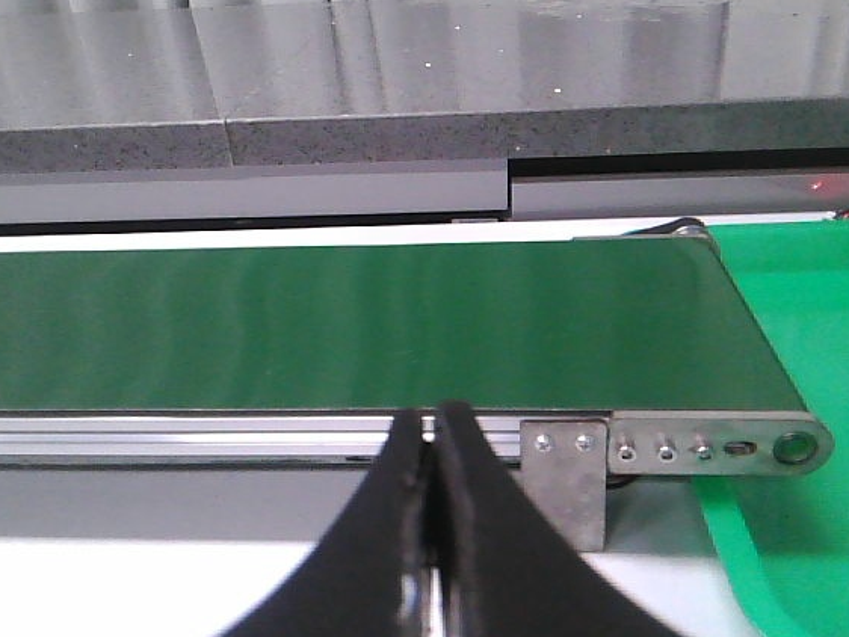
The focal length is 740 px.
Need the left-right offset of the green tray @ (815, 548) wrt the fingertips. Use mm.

155 mm right.

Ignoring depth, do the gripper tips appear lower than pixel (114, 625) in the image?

No.

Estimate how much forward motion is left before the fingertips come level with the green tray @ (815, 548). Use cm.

14.9 cm.

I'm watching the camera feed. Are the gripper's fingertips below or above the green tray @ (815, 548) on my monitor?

Above.

